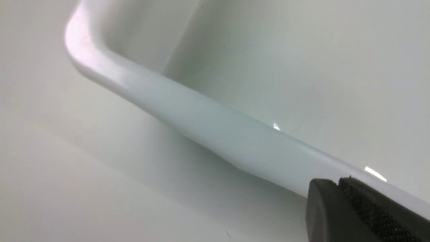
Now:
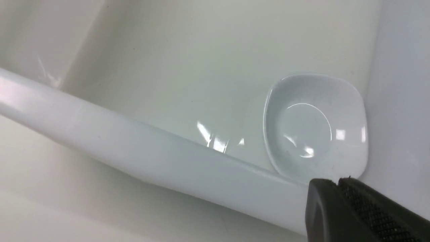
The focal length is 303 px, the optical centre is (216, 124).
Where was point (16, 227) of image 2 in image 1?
[118, 197]
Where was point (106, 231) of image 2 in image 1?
[192, 213]
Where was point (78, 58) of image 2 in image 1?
[179, 53]
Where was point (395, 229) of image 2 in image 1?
on the gripper
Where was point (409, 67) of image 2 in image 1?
out of view
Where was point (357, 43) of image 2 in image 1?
out of view
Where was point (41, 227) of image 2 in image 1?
[138, 200]
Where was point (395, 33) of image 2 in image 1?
out of view
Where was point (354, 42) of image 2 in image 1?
out of view
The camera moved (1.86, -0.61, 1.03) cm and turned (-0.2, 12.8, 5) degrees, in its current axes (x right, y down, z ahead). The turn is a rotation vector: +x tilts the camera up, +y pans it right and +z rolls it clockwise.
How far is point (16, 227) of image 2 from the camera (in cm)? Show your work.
In image 1: (118, 197)
Lens distortion: small
With the camera's turn undone = (118, 197) rotated by (0.2, -12.8, -5) degrees = (44, 216)
Parallax in x = 44 - 16 = 28 px
Pixels from centre = 44 - 216 = -172 px
Depth = (focal length * move right - pixels from centre * move ahead) / parallax = (303 * 1.86 - (-172) * 1.03) / 28 = (563.58 - (-177.16)) / 28 = 740.74 / 28 = 26.5 cm
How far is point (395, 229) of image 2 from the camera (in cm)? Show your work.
In image 1: it moves with the camera, so can't triangulate
Depth: about 8.5 cm
